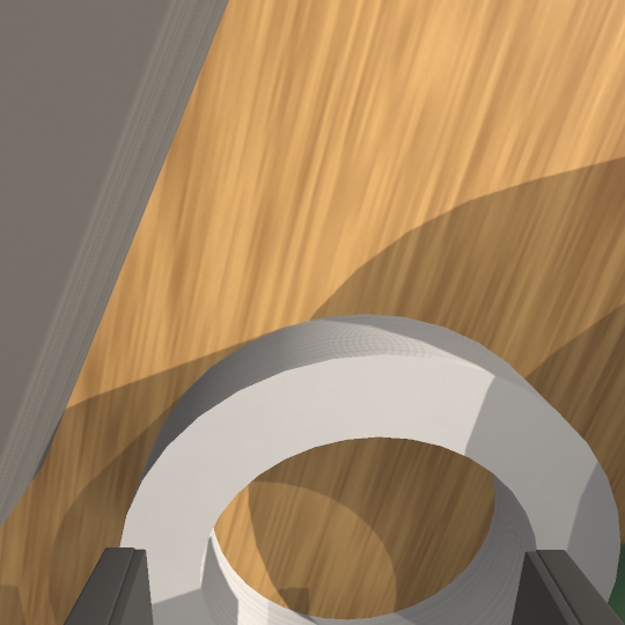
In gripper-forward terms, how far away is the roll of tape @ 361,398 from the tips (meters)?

0.016 m

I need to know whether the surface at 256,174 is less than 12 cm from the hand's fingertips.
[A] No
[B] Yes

[B]

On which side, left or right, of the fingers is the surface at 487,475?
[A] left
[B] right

[B]

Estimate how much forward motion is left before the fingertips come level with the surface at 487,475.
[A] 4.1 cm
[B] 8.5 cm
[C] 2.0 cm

[A]

